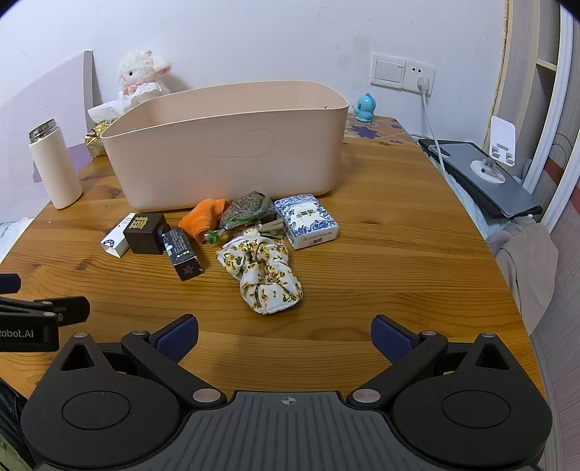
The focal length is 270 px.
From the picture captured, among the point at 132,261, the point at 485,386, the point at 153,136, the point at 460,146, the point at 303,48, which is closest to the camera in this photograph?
the point at 485,386

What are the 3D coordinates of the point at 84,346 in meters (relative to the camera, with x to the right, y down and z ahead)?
(-0.068, 0.031, 0.069)

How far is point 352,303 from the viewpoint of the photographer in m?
0.23

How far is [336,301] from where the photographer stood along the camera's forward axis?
23.0 centimetres

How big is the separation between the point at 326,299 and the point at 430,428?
0.19 meters

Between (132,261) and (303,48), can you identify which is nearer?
(132,261)

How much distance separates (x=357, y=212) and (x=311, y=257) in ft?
0.31

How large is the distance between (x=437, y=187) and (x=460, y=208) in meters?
0.05

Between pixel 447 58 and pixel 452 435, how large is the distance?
0.80 meters

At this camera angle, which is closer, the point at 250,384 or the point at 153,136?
the point at 250,384

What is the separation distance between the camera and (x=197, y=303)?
0.750ft

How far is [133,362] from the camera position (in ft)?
0.24

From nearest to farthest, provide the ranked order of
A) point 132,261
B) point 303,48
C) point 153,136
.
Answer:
point 153,136, point 132,261, point 303,48

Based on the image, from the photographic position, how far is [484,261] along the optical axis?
0.26 meters

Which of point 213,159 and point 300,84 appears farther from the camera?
point 300,84

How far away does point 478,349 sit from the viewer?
2.75 inches

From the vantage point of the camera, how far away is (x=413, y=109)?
60.0 centimetres

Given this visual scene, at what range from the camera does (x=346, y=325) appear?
0.21 meters

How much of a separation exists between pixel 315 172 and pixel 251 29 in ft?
1.66

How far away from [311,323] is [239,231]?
123 mm

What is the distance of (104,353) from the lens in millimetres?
73

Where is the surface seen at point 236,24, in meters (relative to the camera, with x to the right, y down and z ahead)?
(-0.122, -0.563, 0.474)

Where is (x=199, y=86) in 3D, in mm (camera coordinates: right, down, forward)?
(-233, -450, 597)
